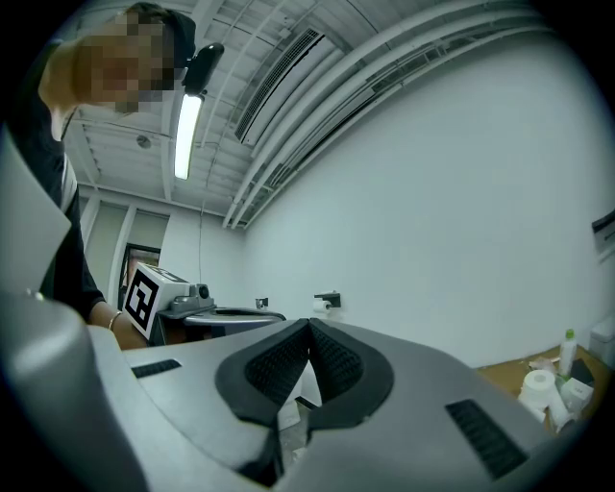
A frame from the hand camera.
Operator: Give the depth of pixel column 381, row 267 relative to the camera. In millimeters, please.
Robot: approximately 783 mm
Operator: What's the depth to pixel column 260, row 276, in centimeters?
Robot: approximately 198.9 cm
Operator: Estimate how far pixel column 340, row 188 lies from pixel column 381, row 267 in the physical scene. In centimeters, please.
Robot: approximately 70.1 cm
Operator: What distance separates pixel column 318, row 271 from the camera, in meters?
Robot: approximately 1.164 m
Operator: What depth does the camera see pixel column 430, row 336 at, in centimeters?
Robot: approximately 50.5 cm
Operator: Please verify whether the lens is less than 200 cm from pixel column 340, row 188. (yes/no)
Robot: yes
